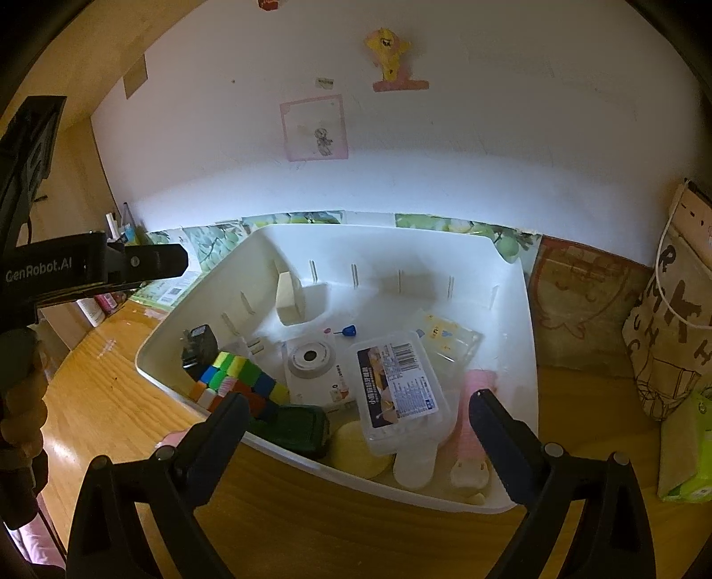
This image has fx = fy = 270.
Input: Along the viewing direction, how far away is the spot at pixel (249,267)?
Options: 8.0cm | 4.0cm | 32.8cm | 16.2cm
Output: 32.8cm
Input: Compute the depth of the spot at pixel (301,136) in camera coordinates.
Options: 7.6cm | 13.6cm | 24.3cm
Output: 24.3cm
Input: Let me know the depth of the spot at pixel (411,279).
Options: 31.7cm | 16.3cm
Output: 31.7cm
Input: Estimate the distance between the camera and the spot at pixel (560,426).
Options: 39.6cm | 84.3cm | 18.6cm | 8.7cm
Output: 18.6cm
Input: What's the distance to the spot at pixel (510,528) from the camera position?
Options: 7.8cm | 2.5cm | 13.6cm | 4.4cm
Output: 13.6cm
Input: Now determine: the spot at pixel (417,103) or the spot at pixel (504,208), which is farther from the camera?
Options: the spot at pixel (504,208) | the spot at pixel (417,103)
Output: the spot at pixel (504,208)
